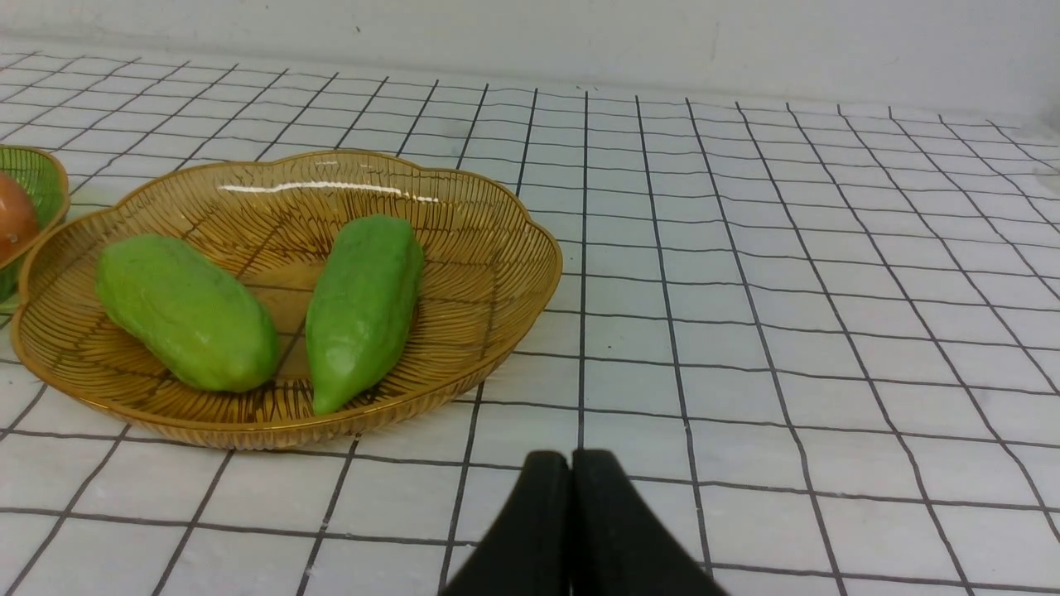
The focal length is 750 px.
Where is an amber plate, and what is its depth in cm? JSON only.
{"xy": [498, 247], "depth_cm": 44.0}
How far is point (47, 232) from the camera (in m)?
0.37
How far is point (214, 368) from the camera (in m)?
0.32
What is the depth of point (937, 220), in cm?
55.3
